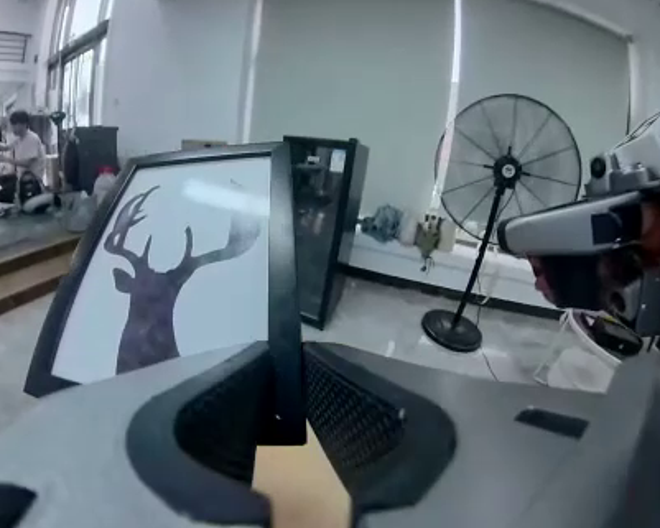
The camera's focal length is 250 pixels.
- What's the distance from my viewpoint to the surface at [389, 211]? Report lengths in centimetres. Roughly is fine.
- 207 centimetres
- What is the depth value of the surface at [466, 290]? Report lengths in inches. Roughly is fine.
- 63 inches
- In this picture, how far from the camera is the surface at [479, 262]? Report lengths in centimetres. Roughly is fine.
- 148 centimetres
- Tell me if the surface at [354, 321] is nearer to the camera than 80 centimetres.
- no
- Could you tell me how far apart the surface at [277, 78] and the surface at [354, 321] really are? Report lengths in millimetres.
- 2168 millimetres
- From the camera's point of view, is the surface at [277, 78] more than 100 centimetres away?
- yes
